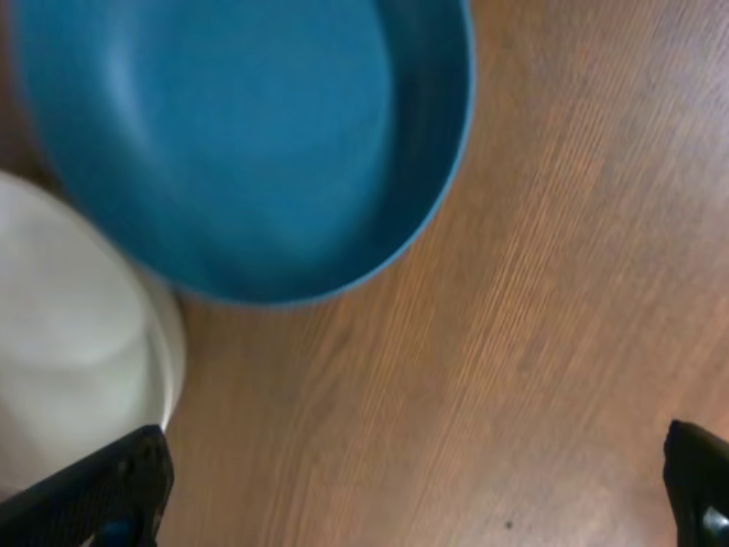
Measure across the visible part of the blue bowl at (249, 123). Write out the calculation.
Actual span: about 19.6 cm
Edge pixels: (46, 152), (460, 152)
Span in pixels = 460 - 46 = 414 px
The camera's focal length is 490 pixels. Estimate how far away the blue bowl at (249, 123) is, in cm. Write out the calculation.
Depth = focal length * actual span / span in pixels = 490 * 19.6 / 414 = 23.2 cm
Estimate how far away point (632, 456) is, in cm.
28.9
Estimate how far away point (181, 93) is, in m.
0.25
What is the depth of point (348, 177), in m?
0.26
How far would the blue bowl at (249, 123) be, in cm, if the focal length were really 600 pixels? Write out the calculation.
Depth = focal length * actual span / span in pixels = 600 * 19.6 / 414 = 28.4 cm
